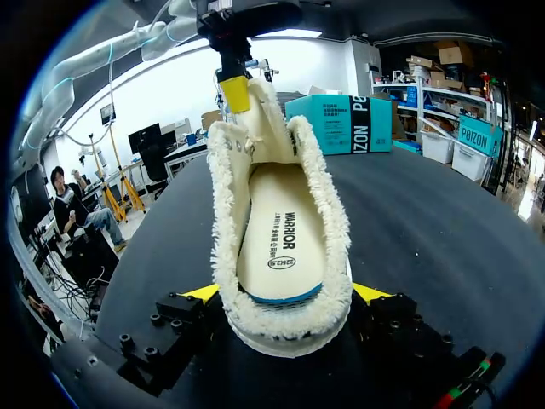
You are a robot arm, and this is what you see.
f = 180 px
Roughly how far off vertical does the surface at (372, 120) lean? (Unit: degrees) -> 1
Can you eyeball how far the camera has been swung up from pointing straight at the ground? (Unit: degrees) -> 61
